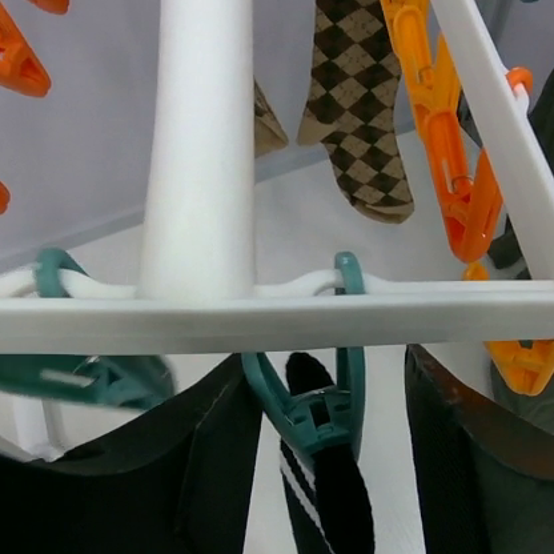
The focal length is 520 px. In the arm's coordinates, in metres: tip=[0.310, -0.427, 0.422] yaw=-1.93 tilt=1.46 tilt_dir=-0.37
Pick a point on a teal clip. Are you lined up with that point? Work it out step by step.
Teal clip: pixel (317, 414)
Spot straight below the gripper: (314, 549)
Error right in the image ≈ -0.004 m
Error up in the image ≈ -0.025 m, after correcting for the viewing angle (in raw pixels, the point is above the landing spot)
Image right, in the arm's axes = (cos(yaw), sin(yaw)) = (cos(-1.93), sin(-1.93)) = (-0.352, -0.936)
Image up, in the arm's axes = (-sin(yaw), cos(yaw)) = (0.936, -0.352)
Move = error right × image right + error up × image up = -0.004 × (-0.352, -0.936) + (-0.025) × (0.936, -0.352) = (-0.022, 0.013) m
New position = tip + move = (0.310, -0.427) + (-0.022, 0.013) = (0.288, -0.414) m
Distance to move = √((-0.022)² + 0.013²) = 0.026 m
Lined up (within 0.02 m)? 0.026 ≥ 0.02, so no
